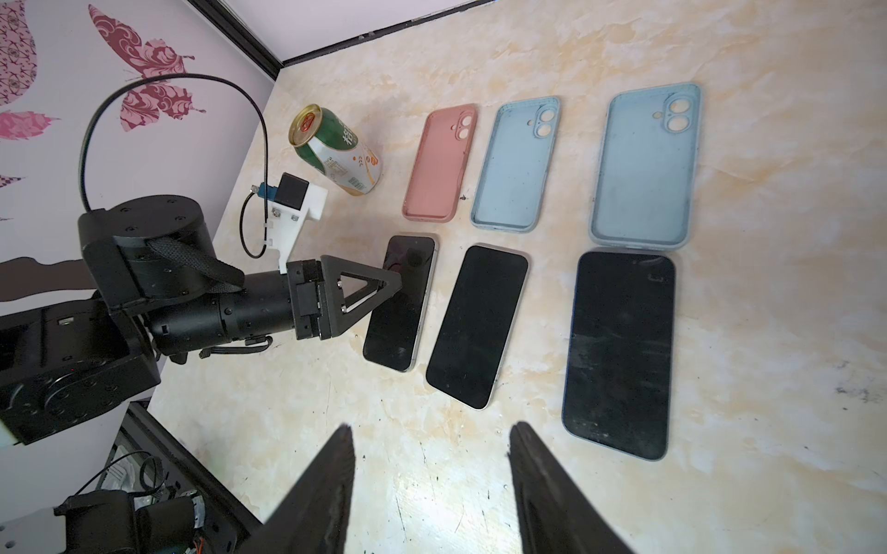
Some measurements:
What left-right and up-down translation of the end effector aligns it with the pink phone case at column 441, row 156, leaving depth alone?
1. 0.3 inches to the right and 1.0 inches up
2. 0.3 inches to the right and 1.0 inches down
1
What's the depth of the pink phone case in this frame?
1. 32.1 inches
2. 16.1 inches
2
The black phone at column 617, row 387 on the left side of the tool?
1. No
2. Yes
1
what depth is the black phone at column 617, row 387 at
1. 13.8 inches
2. 9.7 inches
2
